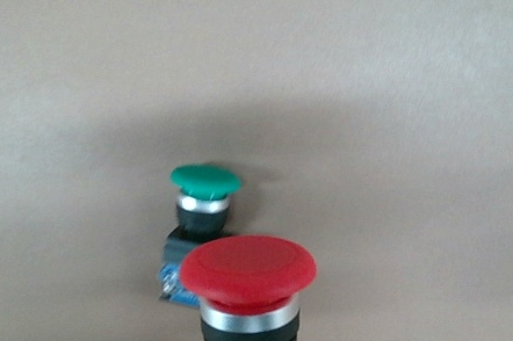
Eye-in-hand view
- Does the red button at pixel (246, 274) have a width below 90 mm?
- yes
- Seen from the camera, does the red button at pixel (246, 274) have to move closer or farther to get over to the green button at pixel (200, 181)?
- farther
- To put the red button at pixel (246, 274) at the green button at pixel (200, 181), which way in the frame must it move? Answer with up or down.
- up
